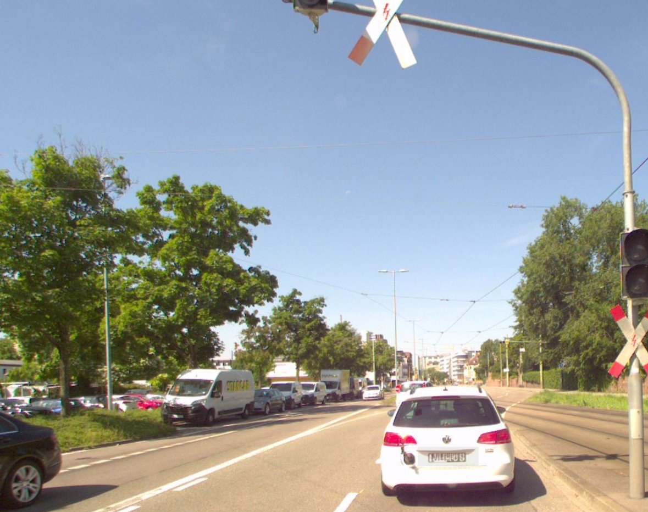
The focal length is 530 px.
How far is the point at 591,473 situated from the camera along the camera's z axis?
6.78 m

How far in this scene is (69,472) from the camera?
8.28 m

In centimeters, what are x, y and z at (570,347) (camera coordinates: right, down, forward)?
(2201, 767, 4405)

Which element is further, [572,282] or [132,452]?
[572,282]

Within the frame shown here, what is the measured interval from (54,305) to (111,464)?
25.0 ft

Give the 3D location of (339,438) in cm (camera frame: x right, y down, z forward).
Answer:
(42, 506, 1472)

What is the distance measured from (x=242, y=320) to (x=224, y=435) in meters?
17.3

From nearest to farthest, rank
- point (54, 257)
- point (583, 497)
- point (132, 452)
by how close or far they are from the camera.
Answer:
1. point (583, 497)
2. point (132, 452)
3. point (54, 257)

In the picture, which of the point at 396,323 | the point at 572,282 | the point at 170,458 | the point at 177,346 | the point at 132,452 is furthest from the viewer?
the point at 572,282

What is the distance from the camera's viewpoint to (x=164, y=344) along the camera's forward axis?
2893cm

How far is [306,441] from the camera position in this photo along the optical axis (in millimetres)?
14270

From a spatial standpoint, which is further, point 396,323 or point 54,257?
point 396,323

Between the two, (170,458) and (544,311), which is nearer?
(170,458)

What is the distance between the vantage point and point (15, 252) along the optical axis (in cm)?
1968

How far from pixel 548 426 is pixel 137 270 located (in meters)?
20.8

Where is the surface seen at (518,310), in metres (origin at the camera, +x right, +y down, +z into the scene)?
(20.31, 5.29, 53.44)

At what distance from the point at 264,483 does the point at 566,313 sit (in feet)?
146

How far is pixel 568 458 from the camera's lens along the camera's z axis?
8.15m

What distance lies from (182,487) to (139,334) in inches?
877

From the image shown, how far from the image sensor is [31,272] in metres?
19.2

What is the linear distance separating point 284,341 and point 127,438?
21994 millimetres

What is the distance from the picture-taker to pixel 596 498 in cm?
534

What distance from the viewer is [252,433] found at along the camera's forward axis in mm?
18486
